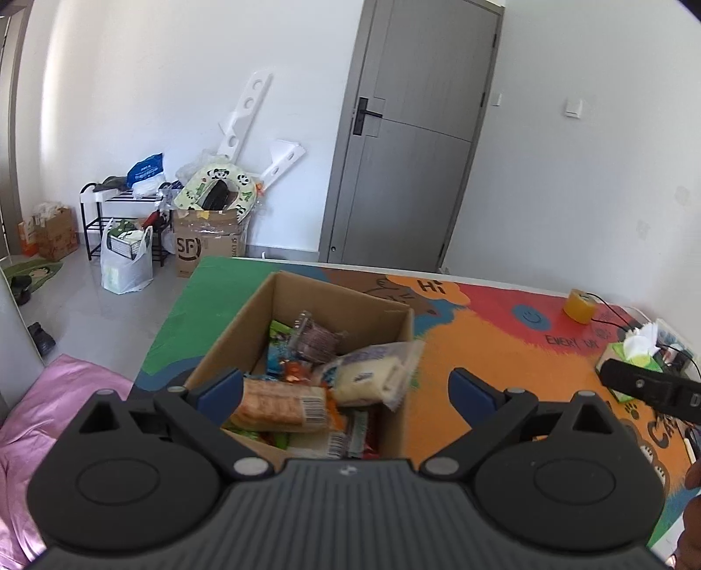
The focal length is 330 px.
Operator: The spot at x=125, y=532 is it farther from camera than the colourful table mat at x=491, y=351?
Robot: no
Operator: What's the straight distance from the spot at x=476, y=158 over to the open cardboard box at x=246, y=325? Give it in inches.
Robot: 78.3 inches
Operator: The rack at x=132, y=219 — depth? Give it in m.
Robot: 1.611 meters
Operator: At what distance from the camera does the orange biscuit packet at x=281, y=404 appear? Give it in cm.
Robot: 23.4 centimeters
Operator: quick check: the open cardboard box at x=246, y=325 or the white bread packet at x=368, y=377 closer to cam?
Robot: the white bread packet
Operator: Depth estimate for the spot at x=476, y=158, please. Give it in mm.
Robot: 1824 millimeters
